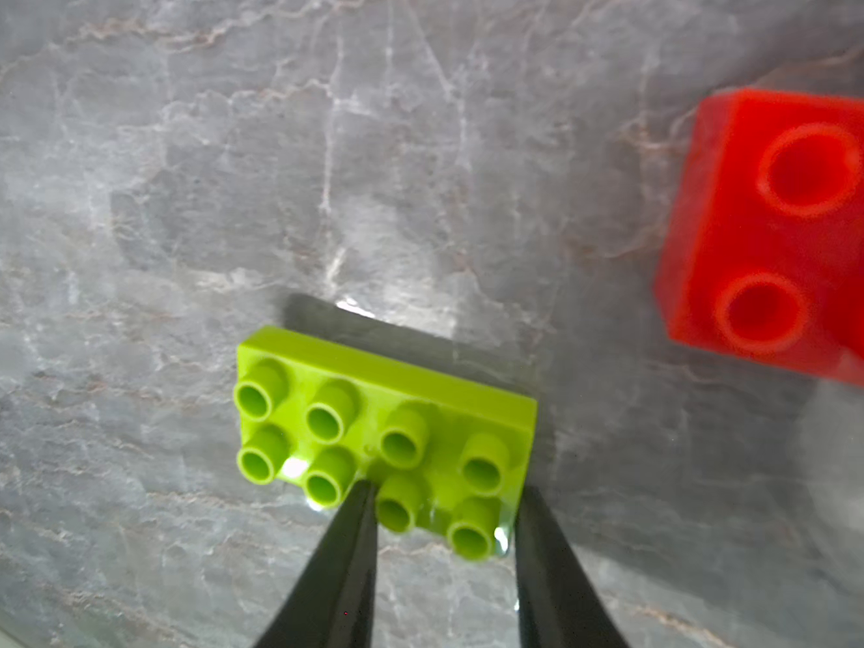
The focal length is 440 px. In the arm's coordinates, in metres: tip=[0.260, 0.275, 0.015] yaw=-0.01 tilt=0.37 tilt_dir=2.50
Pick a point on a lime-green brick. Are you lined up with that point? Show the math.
Lime-green brick: pixel (347, 413)
Going straight down, the gripper lands at: (443, 510)
Offset right in the picture ~ -0.018 m
Offset up in the picture ~ 0.023 m
Picture right, in the arm's axes = (cos(yaw), sin(yaw)) = (cos(-0.01), sin(-0.01)) = (1.000, -0.010)
Picture up, in the arm's axes = (-sin(yaw), cos(yaw)) = (0.010, 1.000)
Move = offset right * picture right + offset up * picture up = -0.018 * (1.000, -0.010) + 0.023 * (0.010, 1.000) = (-0.018, 0.023) m
Goal = tip + move = (0.260, 0.275) + (-0.018, 0.023) = (0.242, 0.298) m
Length of the move = sqrt((-0.018)**2 + 0.023**2) = 0.029 m
Lined up (within 0.02 m)? 0.029 >= 0.02, so no
